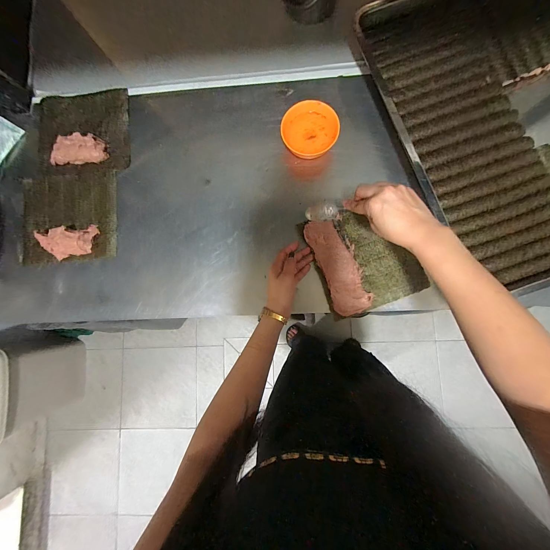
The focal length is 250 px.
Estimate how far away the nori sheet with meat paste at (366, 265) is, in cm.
46.3
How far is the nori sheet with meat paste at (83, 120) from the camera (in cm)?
52.0
